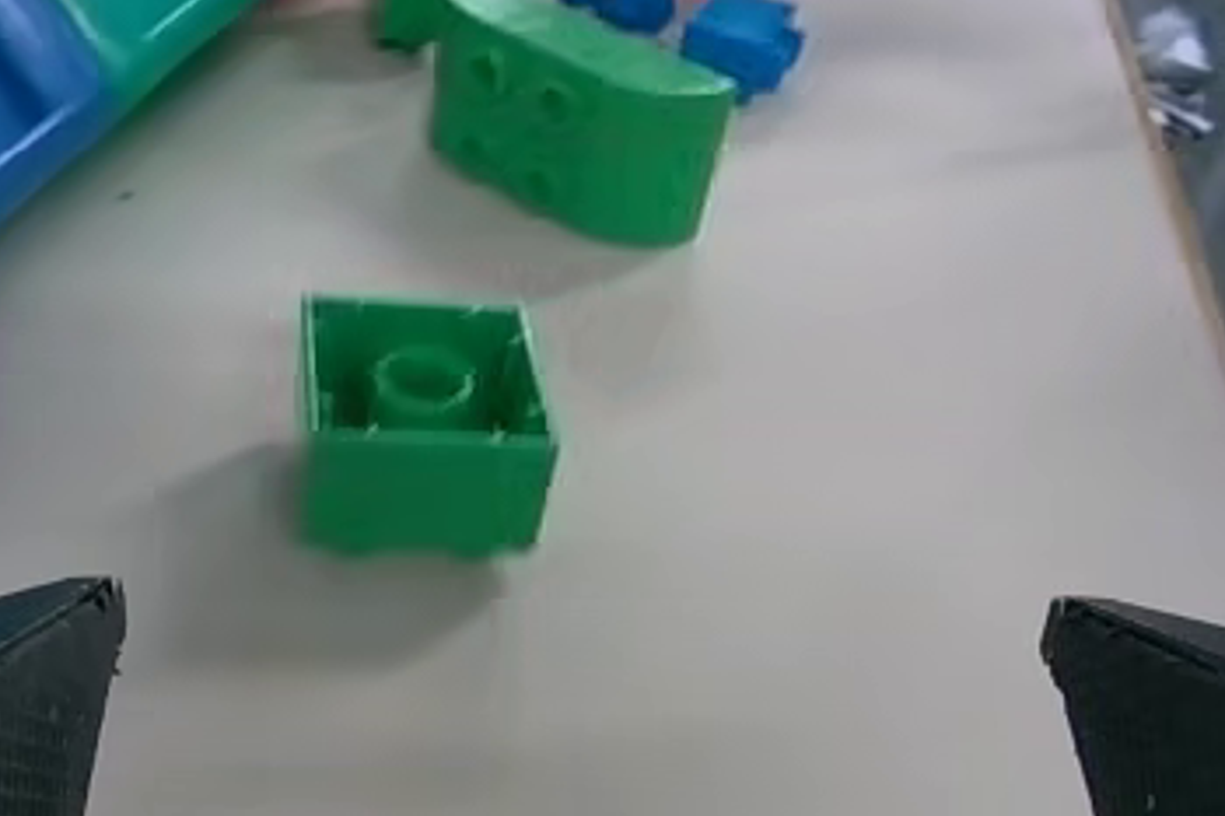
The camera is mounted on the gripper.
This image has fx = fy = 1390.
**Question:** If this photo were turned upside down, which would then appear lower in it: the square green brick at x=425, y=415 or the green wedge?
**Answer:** the green wedge

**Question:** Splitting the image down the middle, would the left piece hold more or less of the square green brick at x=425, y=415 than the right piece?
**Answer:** more

